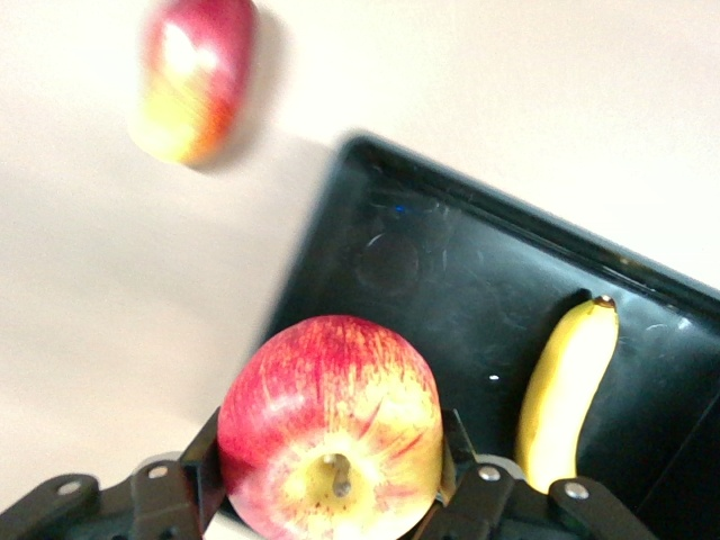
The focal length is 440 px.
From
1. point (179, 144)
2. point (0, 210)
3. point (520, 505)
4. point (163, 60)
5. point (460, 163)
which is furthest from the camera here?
point (0, 210)

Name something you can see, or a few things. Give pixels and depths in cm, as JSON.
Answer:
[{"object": "box", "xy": [473, 305], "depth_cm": 32.7}, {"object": "apple", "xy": [329, 428], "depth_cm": 12.1}]

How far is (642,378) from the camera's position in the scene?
0.33 metres

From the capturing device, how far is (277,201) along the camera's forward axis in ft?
1.08

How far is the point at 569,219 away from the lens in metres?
0.31

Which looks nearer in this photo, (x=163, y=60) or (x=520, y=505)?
(x=520, y=505)

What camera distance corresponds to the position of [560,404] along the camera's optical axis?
294 millimetres

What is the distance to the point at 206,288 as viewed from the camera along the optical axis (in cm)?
34.8

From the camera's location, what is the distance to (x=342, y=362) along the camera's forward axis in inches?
5.07

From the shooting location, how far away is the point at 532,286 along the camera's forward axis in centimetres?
32.0

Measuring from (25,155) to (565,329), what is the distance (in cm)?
43.1

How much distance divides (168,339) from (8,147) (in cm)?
19.6

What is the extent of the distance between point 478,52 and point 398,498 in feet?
0.93

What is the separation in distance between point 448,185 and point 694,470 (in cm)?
28.0

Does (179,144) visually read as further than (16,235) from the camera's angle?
No

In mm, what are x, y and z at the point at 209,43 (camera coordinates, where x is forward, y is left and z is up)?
(261, 93, 140)

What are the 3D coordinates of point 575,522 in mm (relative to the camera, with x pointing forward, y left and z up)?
(93, -46, -53)

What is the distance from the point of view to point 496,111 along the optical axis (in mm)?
302
